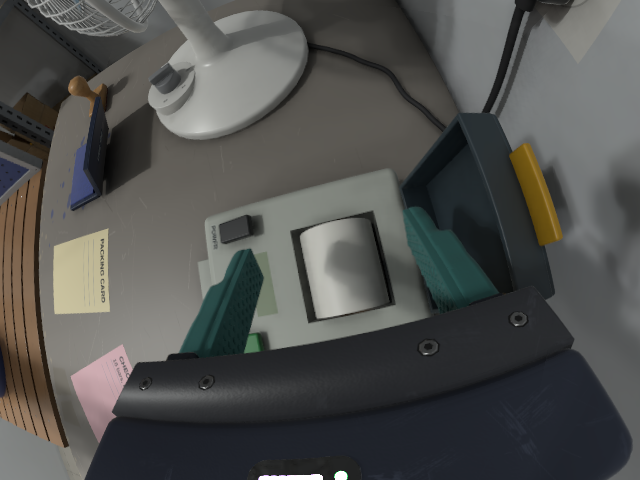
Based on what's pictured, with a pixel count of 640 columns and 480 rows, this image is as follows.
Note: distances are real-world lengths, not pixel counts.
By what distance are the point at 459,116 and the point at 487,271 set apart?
0.09 m

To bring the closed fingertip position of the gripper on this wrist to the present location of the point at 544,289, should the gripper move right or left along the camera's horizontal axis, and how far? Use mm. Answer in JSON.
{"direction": "right", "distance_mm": 90}

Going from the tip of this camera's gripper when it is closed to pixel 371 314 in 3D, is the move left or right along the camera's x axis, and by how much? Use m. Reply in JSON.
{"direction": "right", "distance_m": 0.030}

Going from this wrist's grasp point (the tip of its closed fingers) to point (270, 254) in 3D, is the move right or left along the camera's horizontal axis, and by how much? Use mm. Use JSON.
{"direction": "left", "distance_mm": 41}

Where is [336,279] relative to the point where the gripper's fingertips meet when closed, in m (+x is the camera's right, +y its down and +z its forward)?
(0.006, 0.023, 0.041)

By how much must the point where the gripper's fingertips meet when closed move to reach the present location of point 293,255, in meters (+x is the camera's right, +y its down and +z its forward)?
(-0.024, 0.008, 0.063)

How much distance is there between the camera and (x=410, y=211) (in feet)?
0.45

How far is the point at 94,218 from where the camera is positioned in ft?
1.08

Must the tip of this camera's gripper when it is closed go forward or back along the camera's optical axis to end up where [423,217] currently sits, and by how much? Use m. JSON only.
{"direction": "back", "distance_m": 0.024}

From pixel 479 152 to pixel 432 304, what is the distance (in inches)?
4.22

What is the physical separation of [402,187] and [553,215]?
112mm

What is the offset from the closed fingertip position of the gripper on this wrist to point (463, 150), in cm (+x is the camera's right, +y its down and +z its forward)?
(7.6, -5.3, -0.2)

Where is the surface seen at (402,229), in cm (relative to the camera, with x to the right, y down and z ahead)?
(5.7, -0.7, 20.5)

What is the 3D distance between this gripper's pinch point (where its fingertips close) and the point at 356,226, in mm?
55

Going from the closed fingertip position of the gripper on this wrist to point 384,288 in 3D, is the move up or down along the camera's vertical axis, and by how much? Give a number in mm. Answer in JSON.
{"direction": "down", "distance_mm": 31}

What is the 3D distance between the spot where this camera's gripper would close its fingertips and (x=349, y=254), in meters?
0.05

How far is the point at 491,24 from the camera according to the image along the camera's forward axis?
0.15m

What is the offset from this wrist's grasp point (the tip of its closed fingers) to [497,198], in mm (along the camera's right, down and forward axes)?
(69, -20, -43)

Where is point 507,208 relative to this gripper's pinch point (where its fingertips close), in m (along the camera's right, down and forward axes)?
(0.073, -0.016, -0.044)

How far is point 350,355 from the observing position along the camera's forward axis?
6.0 cm
